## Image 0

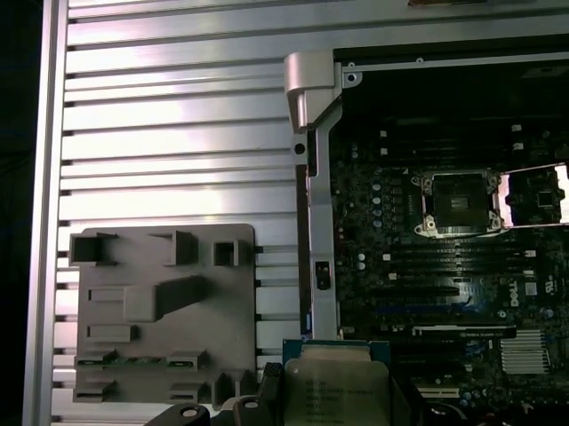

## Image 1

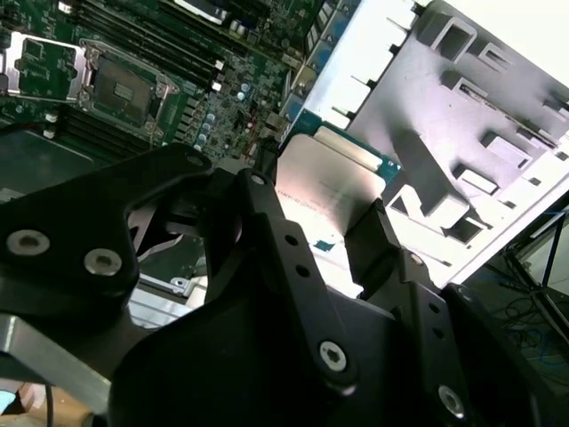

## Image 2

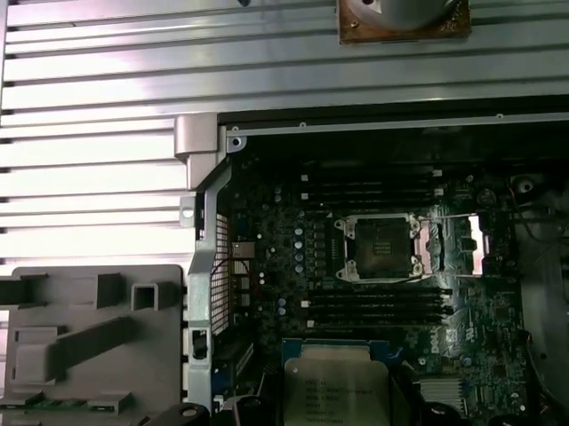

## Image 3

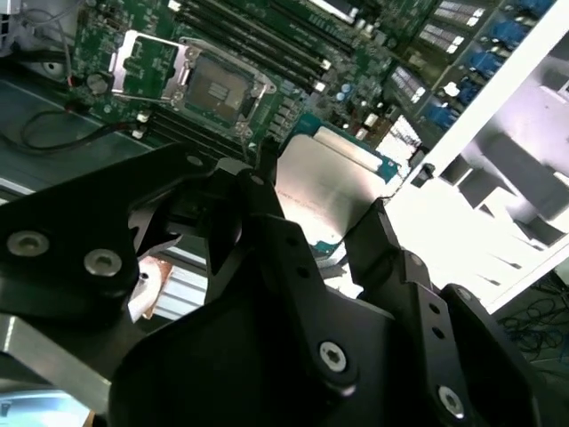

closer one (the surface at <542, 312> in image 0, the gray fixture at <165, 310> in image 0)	gray fixture at <165, 310> in image 0
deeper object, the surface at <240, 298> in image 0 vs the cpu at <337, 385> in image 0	surface at <240, 298> in image 0
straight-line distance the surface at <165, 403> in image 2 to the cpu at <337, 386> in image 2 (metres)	0.343
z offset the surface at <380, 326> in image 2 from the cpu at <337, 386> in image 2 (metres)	0.241
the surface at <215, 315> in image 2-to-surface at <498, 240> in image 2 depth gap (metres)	0.103
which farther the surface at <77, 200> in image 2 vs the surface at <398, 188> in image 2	surface at <77, 200> in image 2
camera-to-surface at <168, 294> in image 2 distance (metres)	0.398
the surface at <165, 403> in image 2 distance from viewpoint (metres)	0.398
